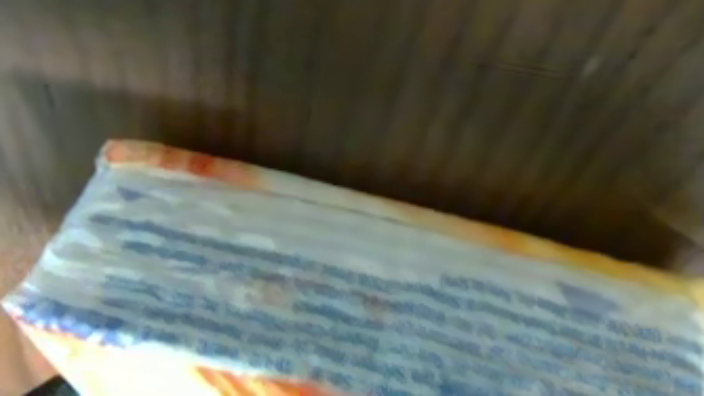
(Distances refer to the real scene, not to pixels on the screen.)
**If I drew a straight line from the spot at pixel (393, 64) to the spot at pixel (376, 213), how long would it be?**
1.8 centimetres

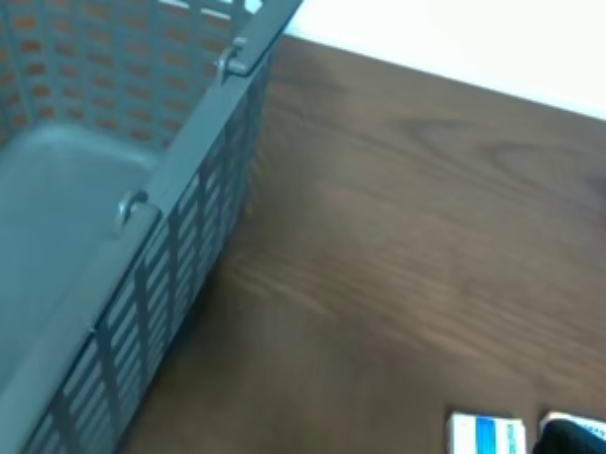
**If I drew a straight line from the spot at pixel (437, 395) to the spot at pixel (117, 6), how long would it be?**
38.9 centimetres

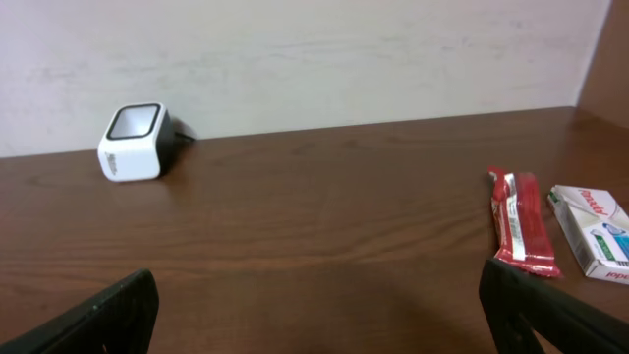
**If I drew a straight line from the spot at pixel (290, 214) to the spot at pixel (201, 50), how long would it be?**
33.1 centimetres

